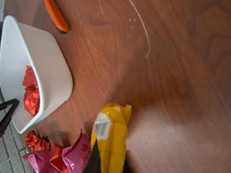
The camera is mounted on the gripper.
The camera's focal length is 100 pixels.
estimated 3D distance, point (41, 23) to point (120, 87) ... 23.0 centimeters
point (41, 23) depth estimate ... 20.4 centimeters
point (168, 121) z distance from camera ... 11.0 centimeters
range to point (180, 122) ... 10.5 centimeters
point (77, 81) distance to camera ... 17.4 centimeters
point (59, 154) depth (from camera) ... 20.6 centimeters
point (64, 73) camera distance ... 16.2 centimeters
